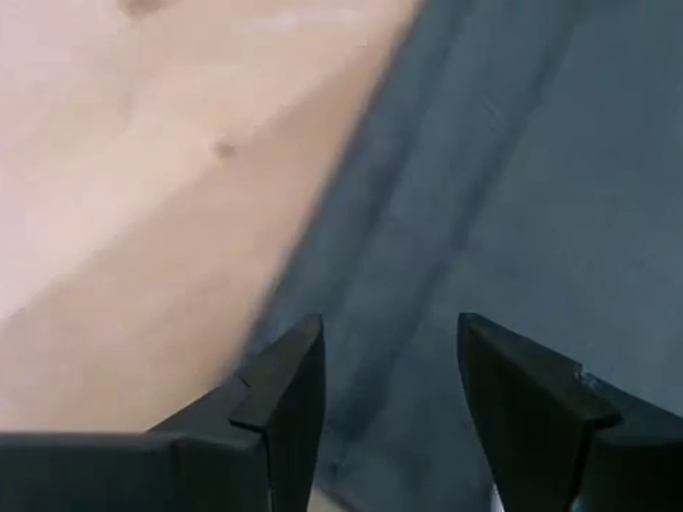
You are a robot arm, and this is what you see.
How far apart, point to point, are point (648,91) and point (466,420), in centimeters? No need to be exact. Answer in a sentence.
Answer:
The Euclidean distance from point (648,91) to point (466,420) measures 14 centimetres.
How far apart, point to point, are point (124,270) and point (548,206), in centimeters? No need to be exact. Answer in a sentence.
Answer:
The Euclidean distance from point (124,270) to point (548,206) measures 14 centimetres.
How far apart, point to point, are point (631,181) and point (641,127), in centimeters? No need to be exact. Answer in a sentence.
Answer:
The Euclidean distance from point (631,181) to point (641,127) measures 2 centimetres.
